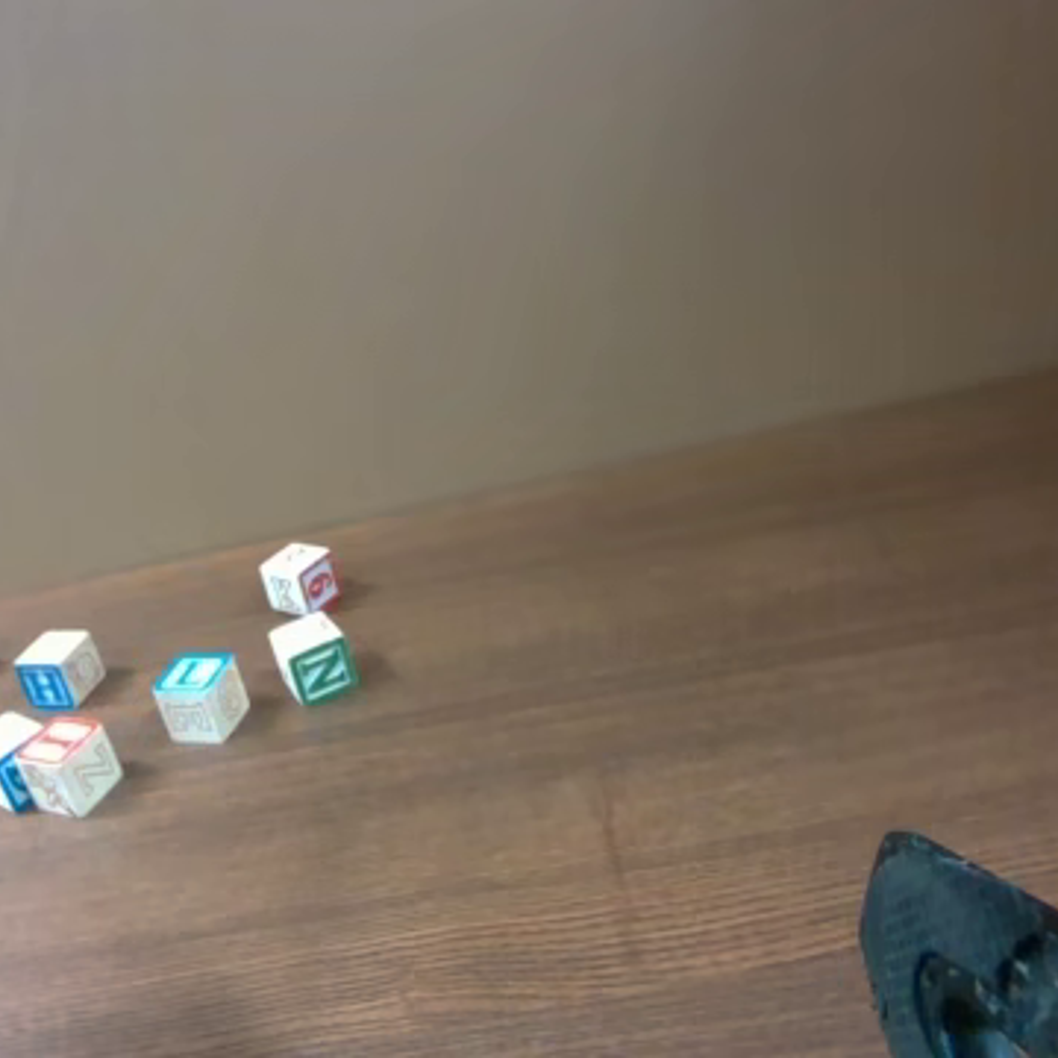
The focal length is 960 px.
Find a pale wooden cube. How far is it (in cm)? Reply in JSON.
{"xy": [72, 765], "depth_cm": 41.1}
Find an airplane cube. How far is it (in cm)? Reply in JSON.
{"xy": [57, 665], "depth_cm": 48.8}
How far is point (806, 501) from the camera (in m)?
0.533
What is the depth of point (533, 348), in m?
0.607
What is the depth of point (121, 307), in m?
0.586
